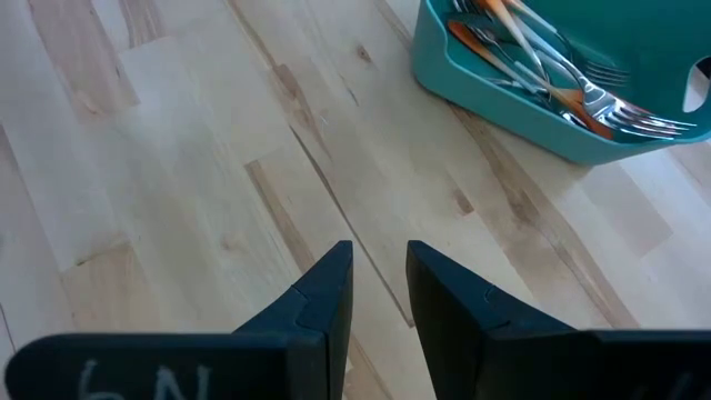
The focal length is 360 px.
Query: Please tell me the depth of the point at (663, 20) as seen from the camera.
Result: approximately 27.7 centimeters
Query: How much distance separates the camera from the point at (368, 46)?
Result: approximately 30.2 centimeters
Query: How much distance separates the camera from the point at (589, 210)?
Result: approximately 27.8 centimeters
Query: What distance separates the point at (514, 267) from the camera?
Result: approximately 25.9 centimeters
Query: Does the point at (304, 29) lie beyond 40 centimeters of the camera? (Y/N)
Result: N
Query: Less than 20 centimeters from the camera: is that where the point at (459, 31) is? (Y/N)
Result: N
